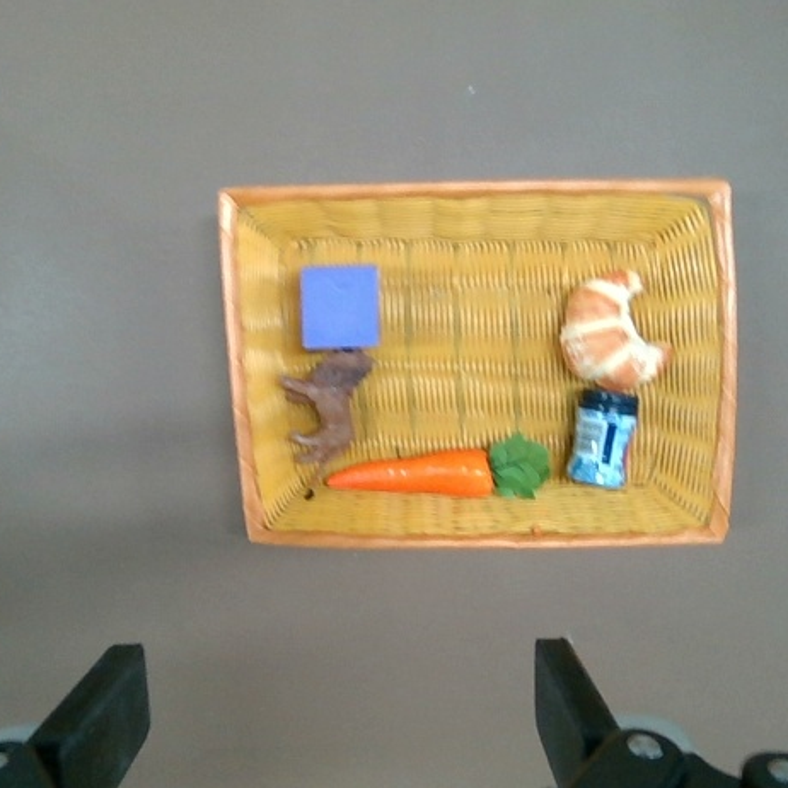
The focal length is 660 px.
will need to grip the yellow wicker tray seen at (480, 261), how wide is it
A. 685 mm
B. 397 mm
B
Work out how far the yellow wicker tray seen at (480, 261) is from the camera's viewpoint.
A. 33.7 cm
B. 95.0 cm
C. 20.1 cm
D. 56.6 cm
D
